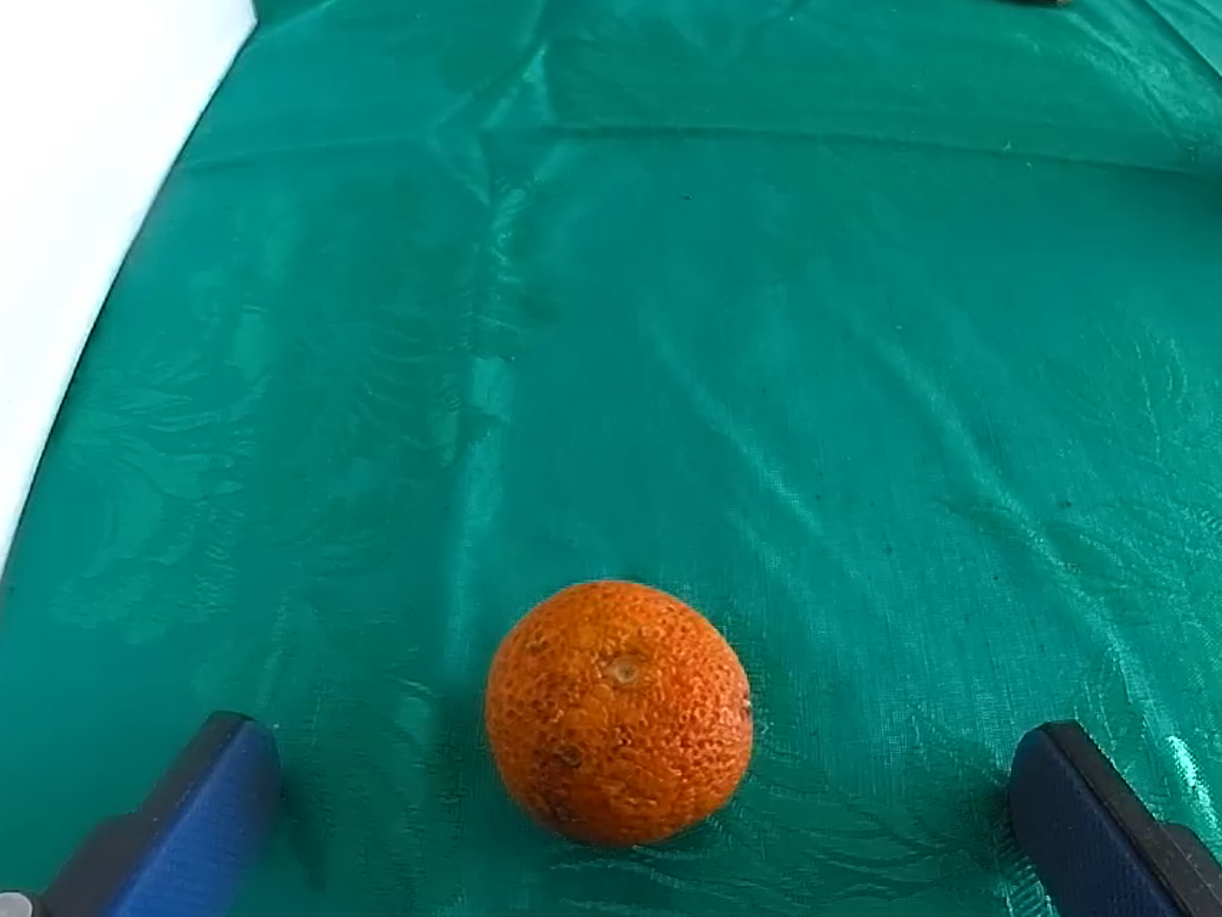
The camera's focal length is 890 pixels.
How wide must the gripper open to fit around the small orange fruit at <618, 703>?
3.1 cm
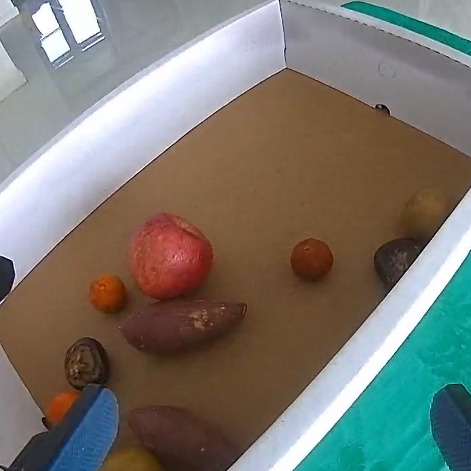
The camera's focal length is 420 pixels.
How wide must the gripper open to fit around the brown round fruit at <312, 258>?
3.1 cm
